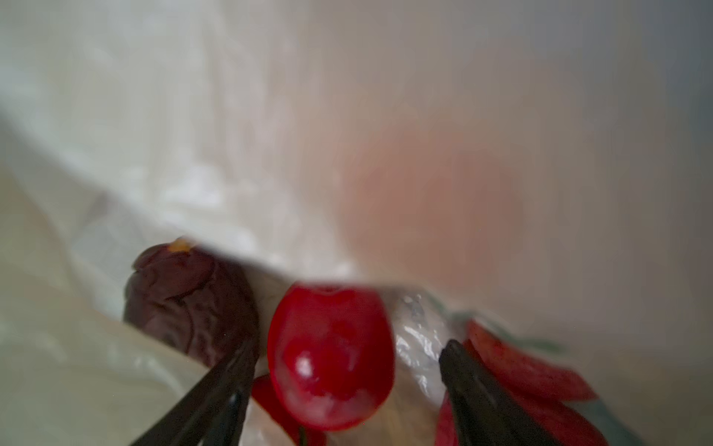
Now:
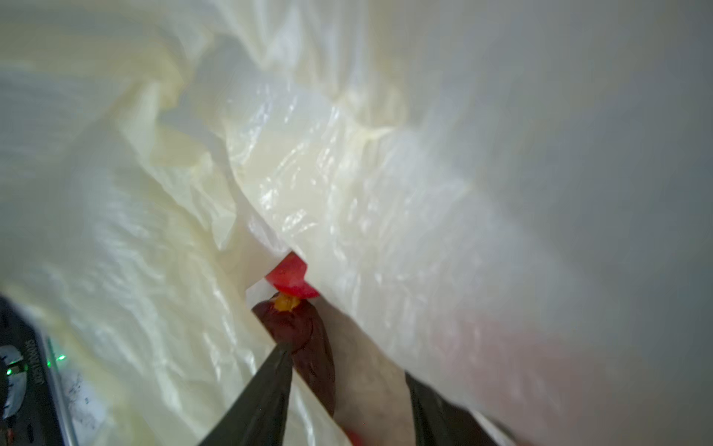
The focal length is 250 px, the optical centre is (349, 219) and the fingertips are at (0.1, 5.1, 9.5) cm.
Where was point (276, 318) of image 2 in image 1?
[166, 261]
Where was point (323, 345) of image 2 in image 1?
[235, 286]
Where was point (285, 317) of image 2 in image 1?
[178, 258]
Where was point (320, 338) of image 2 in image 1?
[230, 277]
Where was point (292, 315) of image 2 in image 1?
[187, 254]
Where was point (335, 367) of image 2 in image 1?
[258, 309]
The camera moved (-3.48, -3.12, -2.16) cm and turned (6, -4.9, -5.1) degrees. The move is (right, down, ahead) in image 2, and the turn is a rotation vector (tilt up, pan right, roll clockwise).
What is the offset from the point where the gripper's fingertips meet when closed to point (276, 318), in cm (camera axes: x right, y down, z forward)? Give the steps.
In image 1: (166, 261)
Lens distortion: small
Without the rotation = (166, 261) rotated by (-6, 4.9, 5.1) degrees = (190, 270)
Disparity in x = 190 - 276 = -86 px
Pixels from centre = 190 - 349 = -159 px
Depth = (focal length · move right - pixels from centre · move ahead) / disparity = (250 · (-3.48) - (-159) · (-2.16)) / (-86) = (-870 - 343.44) / (-86) = -1213.44 / (-86) = 14.1 cm
Right of the camera ≈ -4.1 cm
Down from the camera ≈ 5.2 cm
From the fingertips = (right, down, depth) - fingertips = (-4.1, 5.2, 14.1) - (0.1, 5.1, 9.5) = (-4.2, 0.1, 4.6) cm
Between the fingers? no
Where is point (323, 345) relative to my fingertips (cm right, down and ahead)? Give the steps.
In image 1: (235, 286)
Lens distortion: small
Without the rotation = (235, 286) rotated by (-6, 4.9, 5.1) degrees = (250, 302)
Disparity in x = 250 - 323 = -73 px
Pixels from centre = 250 - 349 = -99 px
Depth = (focal length · move right - pixels from centre · move ahead) / disparity = (250 · (-3.48) - (-99) · (-2.16)) / (-73) = (-870 - 213.84) / (-73) = -1083.84 / (-73) = 14.8 cm
Right of the camera ≈ -1.5 cm
Down from the camera ≈ 7.0 cm
From the fingertips = (right, down, depth) - fingertips = (-1.5, 7.0, 14.8) - (0.1, 5.1, 9.5) = (-1.6, 1.9, 5.3) cm
Between the fingers? no
